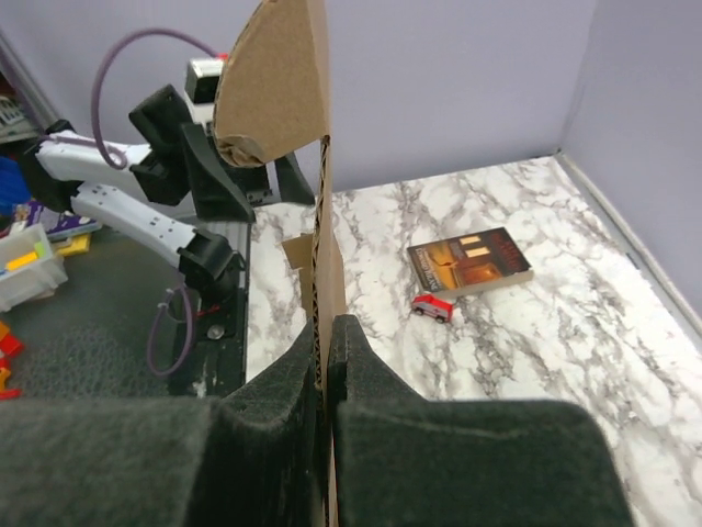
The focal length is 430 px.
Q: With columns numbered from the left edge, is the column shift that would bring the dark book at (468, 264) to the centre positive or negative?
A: negative
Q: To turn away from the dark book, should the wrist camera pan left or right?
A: left
